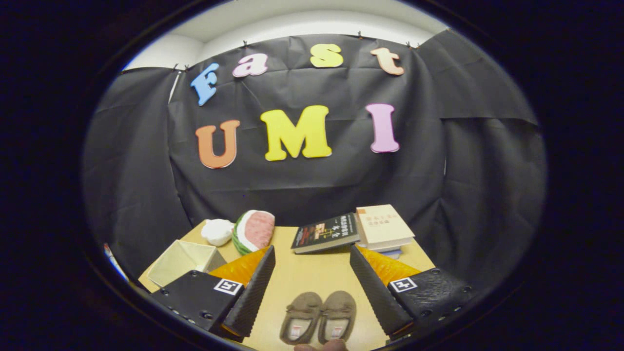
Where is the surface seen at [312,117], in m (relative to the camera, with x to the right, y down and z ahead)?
(-0.022, -0.356, 0.750)

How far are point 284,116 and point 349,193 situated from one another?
0.584 metres

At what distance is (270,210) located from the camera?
86.3 centimetres

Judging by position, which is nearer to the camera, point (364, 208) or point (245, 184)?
point (364, 208)

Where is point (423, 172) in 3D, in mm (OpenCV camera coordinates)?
(632, -42, 775)

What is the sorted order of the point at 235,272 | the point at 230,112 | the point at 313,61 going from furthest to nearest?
the point at 230,112, the point at 313,61, the point at 235,272

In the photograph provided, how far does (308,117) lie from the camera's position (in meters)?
0.751

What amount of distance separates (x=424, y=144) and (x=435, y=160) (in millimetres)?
138

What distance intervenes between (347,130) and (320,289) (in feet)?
2.583

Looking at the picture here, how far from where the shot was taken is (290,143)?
0.785 m

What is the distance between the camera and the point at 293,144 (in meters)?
0.786

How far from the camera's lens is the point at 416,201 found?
0.820 meters

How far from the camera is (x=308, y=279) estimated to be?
408 millimetres

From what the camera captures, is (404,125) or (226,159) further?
(226,159)

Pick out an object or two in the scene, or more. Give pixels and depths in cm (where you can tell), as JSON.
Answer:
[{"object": "desk", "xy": [312, 273], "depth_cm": 43.7}, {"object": "watermelon toy", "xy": [253, 231], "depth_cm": 53.9}, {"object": "cream storage box", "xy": [182, 262]}]

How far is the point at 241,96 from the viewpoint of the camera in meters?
0.726

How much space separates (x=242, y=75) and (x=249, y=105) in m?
0.272

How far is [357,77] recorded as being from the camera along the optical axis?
674mm
